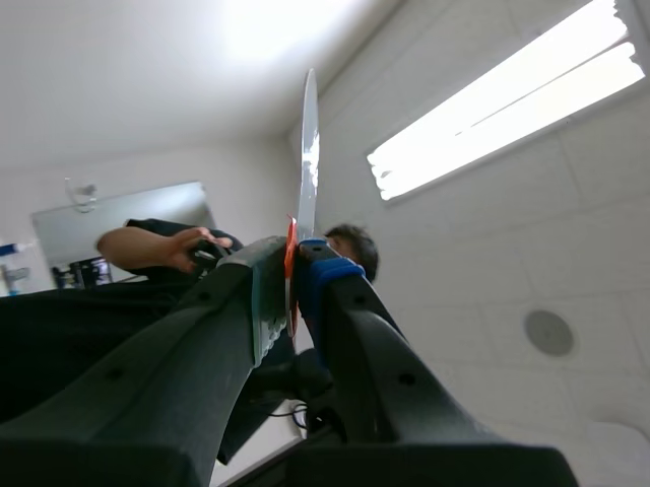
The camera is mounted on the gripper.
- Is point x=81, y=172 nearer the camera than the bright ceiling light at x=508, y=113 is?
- no
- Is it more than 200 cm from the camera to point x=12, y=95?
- no
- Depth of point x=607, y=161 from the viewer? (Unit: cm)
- Estimated at 120.2 cm.
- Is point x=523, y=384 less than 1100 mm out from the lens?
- no
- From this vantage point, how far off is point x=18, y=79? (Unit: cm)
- Point x=18, y=79 sits about 141.7 cm away.
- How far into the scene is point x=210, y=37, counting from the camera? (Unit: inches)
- Looks like 59.9 in.
